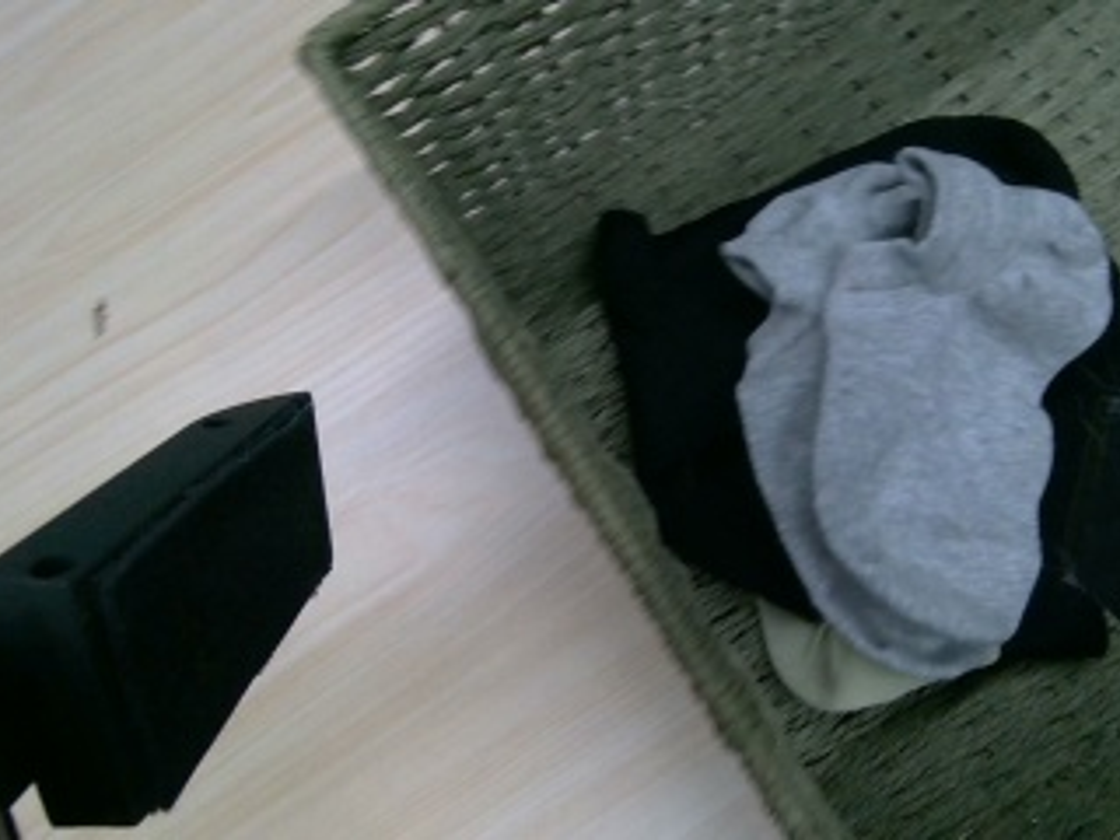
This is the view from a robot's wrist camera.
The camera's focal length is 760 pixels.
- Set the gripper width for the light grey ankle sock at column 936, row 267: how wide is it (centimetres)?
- Best guess: 9.0 centimetres.
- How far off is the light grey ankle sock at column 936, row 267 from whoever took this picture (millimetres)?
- Somewhere near 210 millimetres.
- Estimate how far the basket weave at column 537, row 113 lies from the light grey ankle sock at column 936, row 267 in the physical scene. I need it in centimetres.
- roughly 12.6 centimetres
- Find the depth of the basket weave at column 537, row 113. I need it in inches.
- I'd estimate 9.1 inches.
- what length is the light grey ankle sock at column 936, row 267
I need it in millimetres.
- Probably 130 millimetres.
